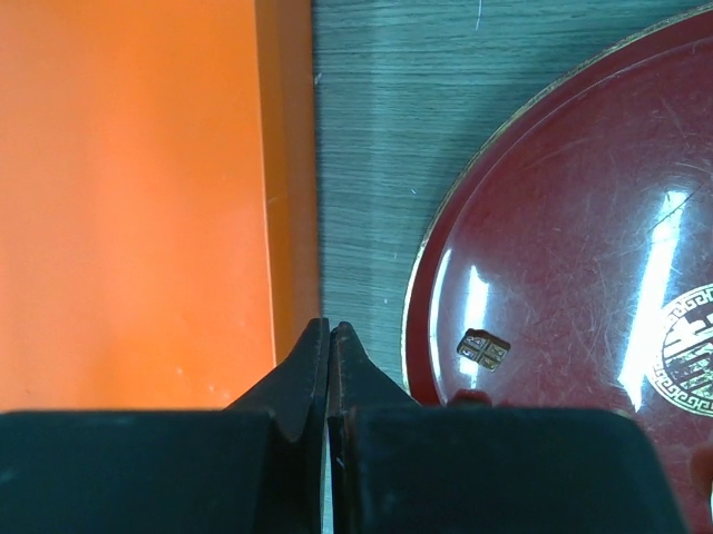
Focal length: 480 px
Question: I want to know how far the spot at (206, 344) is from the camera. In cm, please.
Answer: About 23.0 centimeters.

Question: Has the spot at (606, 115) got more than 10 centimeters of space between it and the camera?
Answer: Yes.

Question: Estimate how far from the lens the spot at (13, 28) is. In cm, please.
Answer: About 20.5 centimeters.

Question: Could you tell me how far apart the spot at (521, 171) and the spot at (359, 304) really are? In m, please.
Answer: About 0.112 meters.

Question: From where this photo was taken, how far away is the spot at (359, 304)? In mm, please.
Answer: About 278 millimeters.

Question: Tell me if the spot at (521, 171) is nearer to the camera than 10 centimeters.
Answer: No.

